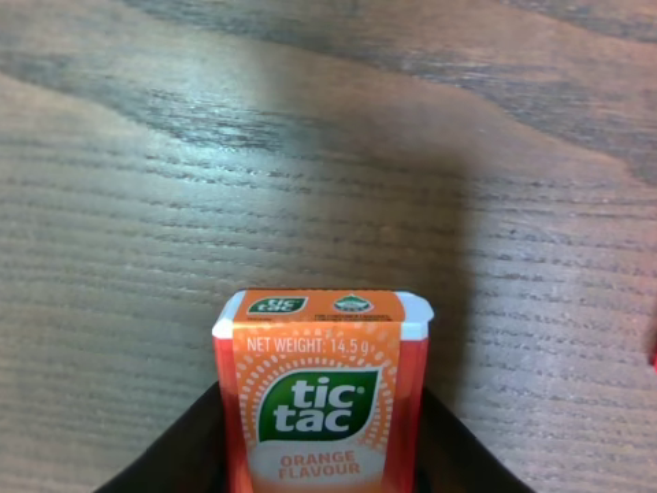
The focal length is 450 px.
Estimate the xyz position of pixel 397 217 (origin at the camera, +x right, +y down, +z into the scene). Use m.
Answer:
(0.013, -0.006, 0.084)

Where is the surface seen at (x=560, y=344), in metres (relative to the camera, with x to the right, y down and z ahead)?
(0.047, 0.020, 0.091)

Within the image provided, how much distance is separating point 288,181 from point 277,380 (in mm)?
35

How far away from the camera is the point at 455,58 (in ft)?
0.251

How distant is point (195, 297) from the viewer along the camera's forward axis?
3.47 inches

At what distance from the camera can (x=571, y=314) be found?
8.9cm

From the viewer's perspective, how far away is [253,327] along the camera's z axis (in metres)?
0.072

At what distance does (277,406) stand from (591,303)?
64mm

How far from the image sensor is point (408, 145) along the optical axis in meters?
0.081

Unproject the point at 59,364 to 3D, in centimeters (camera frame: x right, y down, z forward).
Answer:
(-5.8, 2.5, 9.2)

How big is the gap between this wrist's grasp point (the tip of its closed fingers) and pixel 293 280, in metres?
0.031

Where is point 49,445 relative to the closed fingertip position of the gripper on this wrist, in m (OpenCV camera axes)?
(-0.060, 0.009, 0.001)

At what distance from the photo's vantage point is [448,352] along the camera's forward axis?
92mm

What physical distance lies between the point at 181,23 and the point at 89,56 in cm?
1.8

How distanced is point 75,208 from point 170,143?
0.075 feet

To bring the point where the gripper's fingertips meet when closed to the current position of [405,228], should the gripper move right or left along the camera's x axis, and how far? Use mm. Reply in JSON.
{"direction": "right", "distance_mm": 18}

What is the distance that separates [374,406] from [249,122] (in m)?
0.054

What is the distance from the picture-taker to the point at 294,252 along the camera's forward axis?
3.37 inches

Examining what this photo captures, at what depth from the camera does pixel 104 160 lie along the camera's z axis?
0.266ft

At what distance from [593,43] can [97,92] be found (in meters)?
0.086

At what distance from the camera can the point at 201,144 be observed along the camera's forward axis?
81mm
